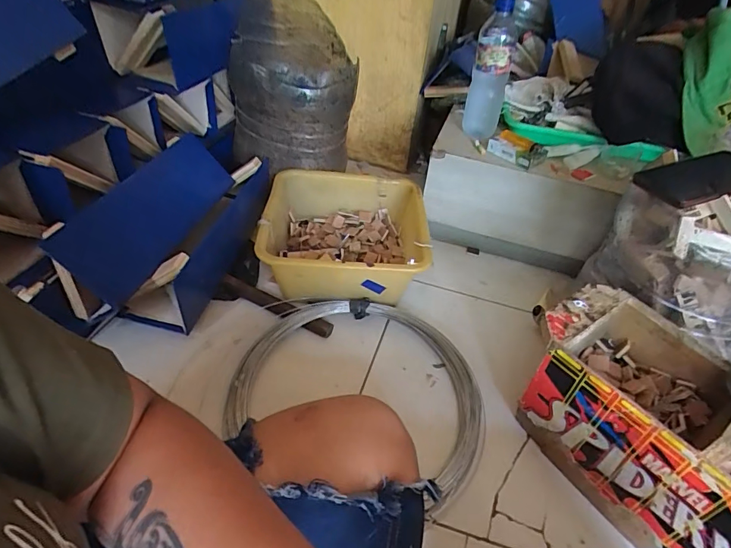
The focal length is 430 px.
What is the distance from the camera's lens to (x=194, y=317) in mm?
704

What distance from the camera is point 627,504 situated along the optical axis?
0.484 metres

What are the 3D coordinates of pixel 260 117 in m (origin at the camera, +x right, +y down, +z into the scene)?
(-0.185, -0.277, 0.776)

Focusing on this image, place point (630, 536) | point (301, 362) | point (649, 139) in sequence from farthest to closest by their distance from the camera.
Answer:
point (649, 139)
point (301, 362)
point (630, 536)

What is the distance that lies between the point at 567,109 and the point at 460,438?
67.4 cm

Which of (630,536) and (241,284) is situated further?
(241,284)

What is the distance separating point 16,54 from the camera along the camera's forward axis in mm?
522

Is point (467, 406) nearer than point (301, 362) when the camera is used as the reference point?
Yes

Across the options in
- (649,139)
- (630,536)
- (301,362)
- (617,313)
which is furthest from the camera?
(649,139)

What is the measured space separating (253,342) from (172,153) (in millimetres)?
355

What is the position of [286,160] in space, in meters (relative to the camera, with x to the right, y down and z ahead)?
(-0.146, -0.213, 0.820)

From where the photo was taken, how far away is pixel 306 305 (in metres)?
0.710

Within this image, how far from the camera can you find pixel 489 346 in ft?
2.396

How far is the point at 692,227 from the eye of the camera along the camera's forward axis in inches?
19.83

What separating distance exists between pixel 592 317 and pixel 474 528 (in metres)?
0.289

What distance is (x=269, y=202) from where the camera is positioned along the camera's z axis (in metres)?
0.747

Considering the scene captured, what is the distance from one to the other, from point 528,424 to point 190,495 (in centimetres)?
46.2

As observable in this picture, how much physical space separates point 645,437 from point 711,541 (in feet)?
0.365

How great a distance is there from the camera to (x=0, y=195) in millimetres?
573

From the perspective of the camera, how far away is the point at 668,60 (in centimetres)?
71.8

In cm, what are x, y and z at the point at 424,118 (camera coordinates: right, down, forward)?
(14.3, -37.5, 104.0)

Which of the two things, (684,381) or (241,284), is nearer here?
(684,381)

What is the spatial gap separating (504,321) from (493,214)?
203mm
